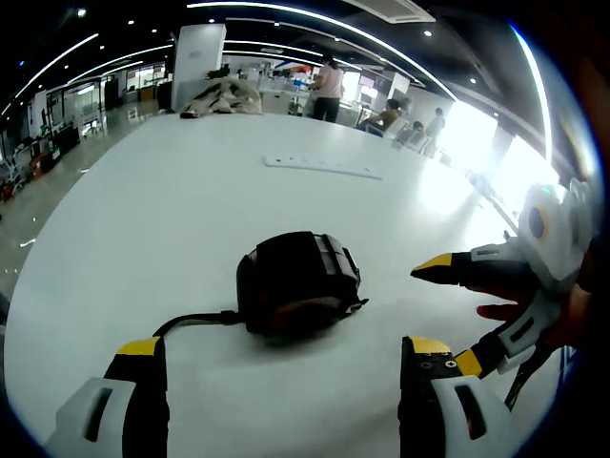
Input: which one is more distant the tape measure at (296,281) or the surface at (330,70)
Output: the surface at (330,70)
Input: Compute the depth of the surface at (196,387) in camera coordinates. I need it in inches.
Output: 4.4 in
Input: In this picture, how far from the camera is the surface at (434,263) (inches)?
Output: 6.6 in
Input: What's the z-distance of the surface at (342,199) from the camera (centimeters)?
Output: 33.6 cm
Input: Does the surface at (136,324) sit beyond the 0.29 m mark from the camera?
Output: no
